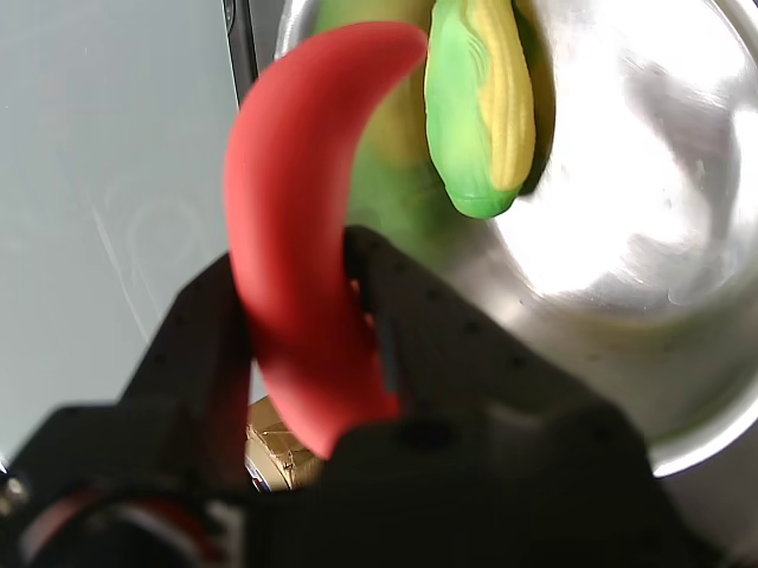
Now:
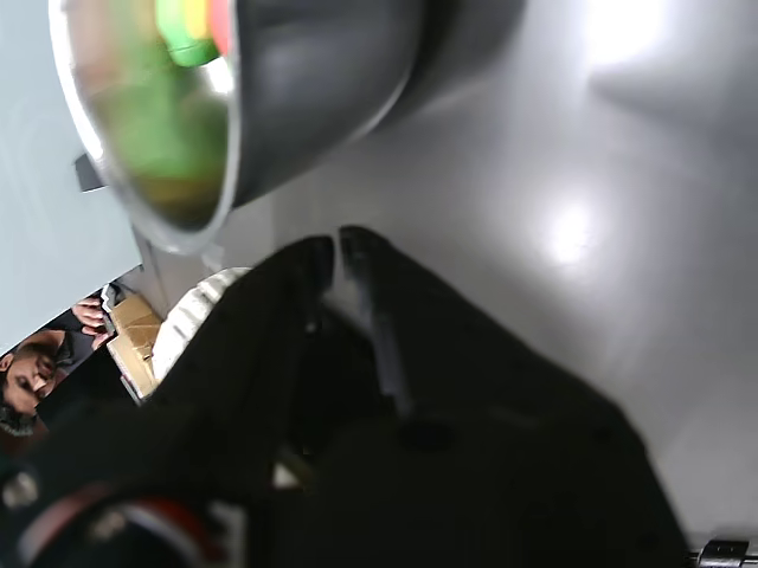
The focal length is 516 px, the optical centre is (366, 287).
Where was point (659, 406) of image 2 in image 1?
out of view
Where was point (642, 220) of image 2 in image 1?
out of view
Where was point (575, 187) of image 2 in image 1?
out of view
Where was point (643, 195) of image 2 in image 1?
out of view
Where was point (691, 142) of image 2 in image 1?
out of view
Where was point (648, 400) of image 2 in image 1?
out of view
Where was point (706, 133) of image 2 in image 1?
out of view
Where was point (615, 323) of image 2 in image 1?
out of view
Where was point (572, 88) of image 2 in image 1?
out of view
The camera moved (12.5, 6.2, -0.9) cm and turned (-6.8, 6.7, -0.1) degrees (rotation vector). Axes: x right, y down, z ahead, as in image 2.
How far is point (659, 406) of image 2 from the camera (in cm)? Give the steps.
In image 1: out of view, so can't triangulate
Depth by eye ≈ 19.4 cm
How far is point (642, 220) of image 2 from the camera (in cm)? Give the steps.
In image 1: out of view, so can't triangulate
Depth by eye ≈ 16.5 cm
